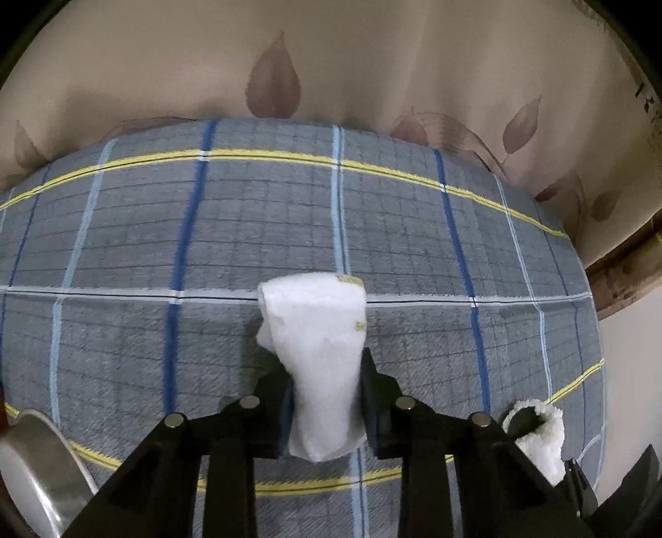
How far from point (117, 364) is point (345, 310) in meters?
0.136

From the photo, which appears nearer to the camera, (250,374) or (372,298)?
(250,374)

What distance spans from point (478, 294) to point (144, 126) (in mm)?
322

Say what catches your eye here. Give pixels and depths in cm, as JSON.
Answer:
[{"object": "white rolled cloth", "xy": [318, 351], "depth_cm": 9.7}]

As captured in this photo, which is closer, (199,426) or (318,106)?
(199,426)

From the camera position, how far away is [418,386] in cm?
14.2

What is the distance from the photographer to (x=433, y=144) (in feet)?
0.725

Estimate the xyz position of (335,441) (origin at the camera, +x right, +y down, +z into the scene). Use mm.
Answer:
(4, 66, 93)

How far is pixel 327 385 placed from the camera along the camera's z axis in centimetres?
9.6

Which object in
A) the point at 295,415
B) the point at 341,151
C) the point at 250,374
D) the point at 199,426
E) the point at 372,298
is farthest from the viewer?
the point at 341,151

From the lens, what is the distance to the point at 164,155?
150mm

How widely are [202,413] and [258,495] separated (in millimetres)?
55

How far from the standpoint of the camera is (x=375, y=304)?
156 millimetres

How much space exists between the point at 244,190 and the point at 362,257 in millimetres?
94

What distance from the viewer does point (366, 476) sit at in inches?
4.50

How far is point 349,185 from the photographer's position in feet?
0.597

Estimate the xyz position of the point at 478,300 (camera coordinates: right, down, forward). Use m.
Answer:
(0.122, 0.012, 0.178)

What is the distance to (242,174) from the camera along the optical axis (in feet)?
0.536
